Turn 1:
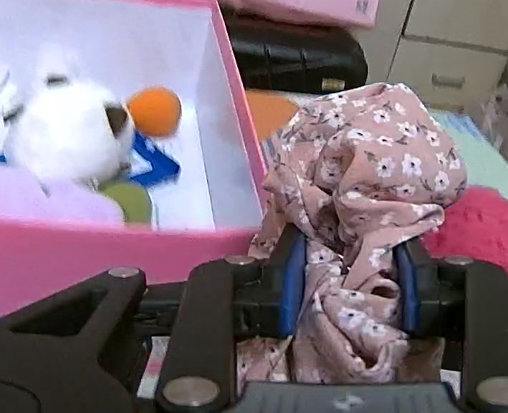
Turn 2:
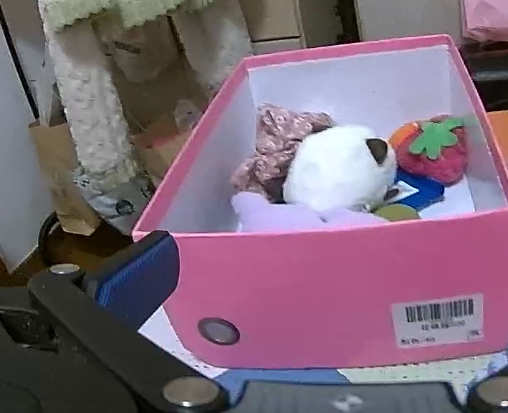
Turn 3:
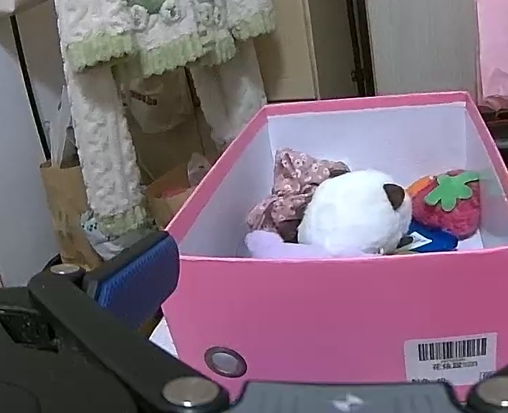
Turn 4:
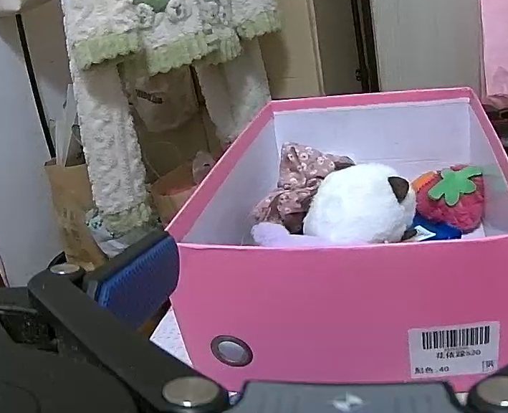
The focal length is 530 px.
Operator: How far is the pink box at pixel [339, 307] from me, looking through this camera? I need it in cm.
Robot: 27.1 centimeters
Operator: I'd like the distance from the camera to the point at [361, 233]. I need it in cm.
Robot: 35.5 centimeters
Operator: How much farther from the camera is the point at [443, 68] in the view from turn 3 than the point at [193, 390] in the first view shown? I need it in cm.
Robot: 104.4 centimeters
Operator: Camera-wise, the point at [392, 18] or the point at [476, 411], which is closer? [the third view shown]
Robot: the point at [476, 411]
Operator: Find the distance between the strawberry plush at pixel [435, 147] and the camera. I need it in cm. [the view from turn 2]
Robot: 41.3 centimeters
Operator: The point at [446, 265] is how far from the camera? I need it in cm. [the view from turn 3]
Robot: 23.7 centimeters
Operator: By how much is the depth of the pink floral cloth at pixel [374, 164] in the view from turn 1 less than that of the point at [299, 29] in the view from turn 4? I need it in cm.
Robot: 116.3 centimeters
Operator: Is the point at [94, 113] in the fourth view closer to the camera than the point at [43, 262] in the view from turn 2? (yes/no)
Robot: yes
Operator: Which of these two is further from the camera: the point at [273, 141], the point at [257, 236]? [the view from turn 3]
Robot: the point at [273, 141]
